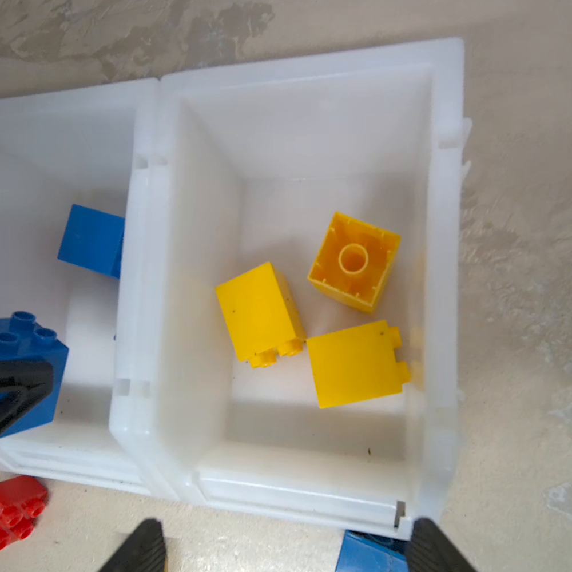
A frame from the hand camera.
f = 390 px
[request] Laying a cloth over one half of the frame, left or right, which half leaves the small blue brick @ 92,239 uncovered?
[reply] right
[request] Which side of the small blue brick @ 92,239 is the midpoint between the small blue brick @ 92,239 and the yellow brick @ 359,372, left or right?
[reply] right
